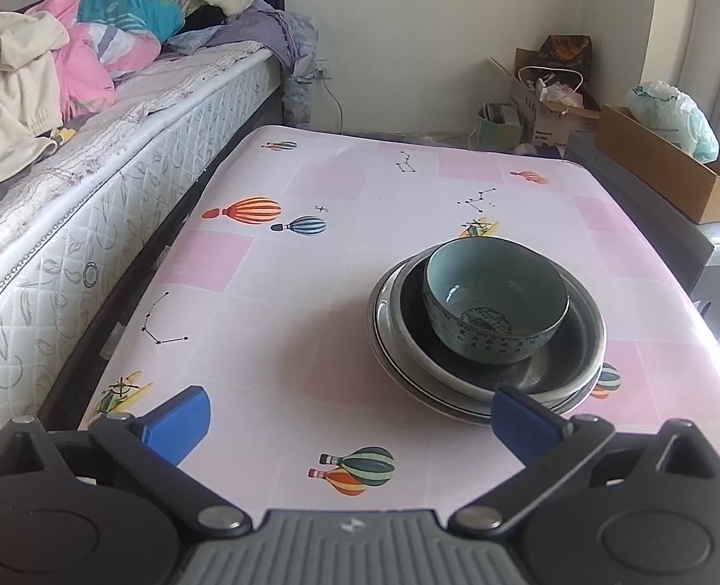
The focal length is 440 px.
- pixel (x=506, y=329) distance from viewpoint: 35.5 centimetres
- straight-line distance pixel (x=665, y=257) to pixel (x=506, y=329): 73.3 centimetres
- distance camera to pixel (x=449, y=14): 161.6 centimetres
